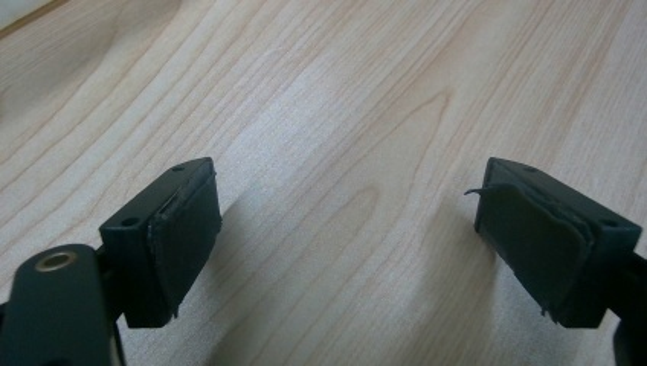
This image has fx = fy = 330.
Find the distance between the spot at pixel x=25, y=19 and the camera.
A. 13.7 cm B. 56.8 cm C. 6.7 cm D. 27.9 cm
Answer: A. 13.7 cm
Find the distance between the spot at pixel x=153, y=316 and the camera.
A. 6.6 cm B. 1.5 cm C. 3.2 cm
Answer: A. 6.6 cm
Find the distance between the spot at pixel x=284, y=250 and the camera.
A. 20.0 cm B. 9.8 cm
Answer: B. 9.8 cm
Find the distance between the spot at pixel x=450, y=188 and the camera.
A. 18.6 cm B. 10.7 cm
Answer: B. 10.7 cm
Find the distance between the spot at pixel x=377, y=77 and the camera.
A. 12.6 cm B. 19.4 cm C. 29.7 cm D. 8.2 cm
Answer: A. 12.6 cm
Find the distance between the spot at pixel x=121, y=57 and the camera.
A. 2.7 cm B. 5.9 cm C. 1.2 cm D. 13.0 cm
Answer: D. 13.0 cm
